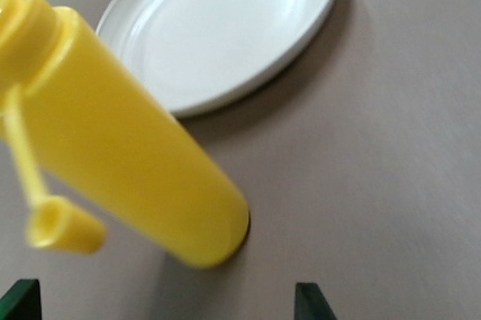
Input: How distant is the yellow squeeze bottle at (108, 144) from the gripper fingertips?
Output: Looks like 2.5 in.
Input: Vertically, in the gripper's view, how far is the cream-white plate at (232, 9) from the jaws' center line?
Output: 5.2 in up relative to the gripper axis.
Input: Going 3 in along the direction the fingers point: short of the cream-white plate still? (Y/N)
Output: Y
